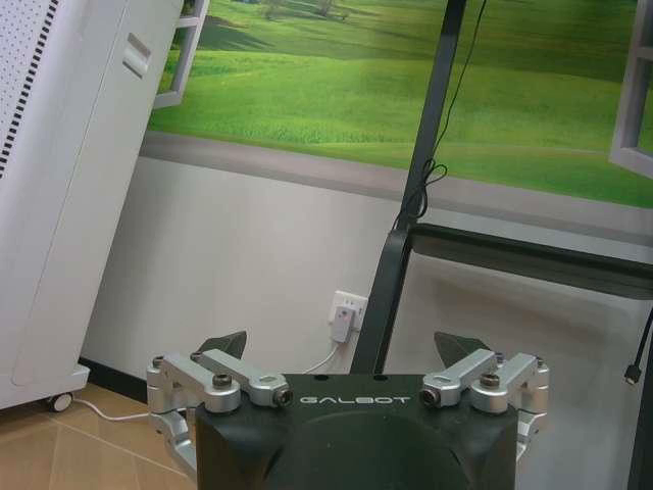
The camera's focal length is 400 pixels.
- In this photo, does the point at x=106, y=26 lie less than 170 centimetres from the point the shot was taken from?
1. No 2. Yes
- 2
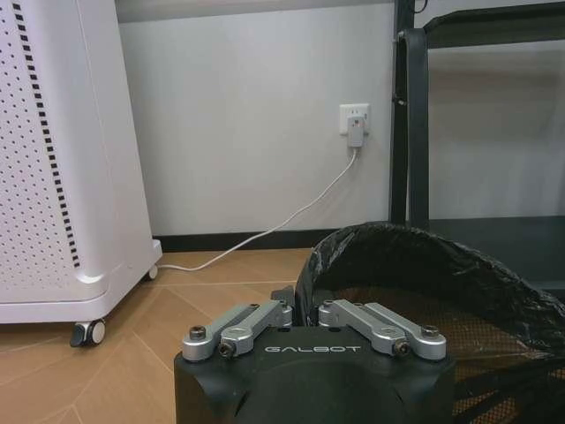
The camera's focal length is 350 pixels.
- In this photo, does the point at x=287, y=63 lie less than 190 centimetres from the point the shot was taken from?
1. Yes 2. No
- 1
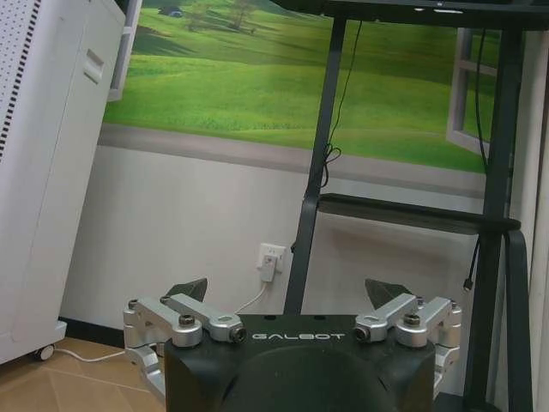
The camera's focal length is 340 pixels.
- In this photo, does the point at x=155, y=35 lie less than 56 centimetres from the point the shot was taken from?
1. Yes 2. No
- 2
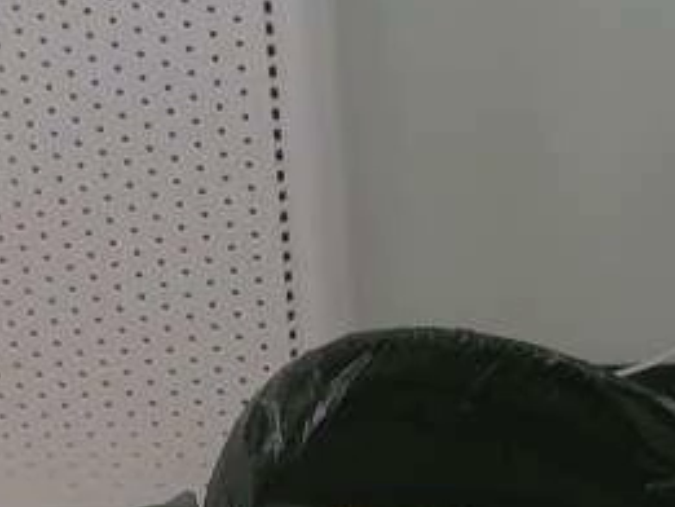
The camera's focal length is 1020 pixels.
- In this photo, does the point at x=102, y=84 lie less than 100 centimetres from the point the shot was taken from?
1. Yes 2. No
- 1
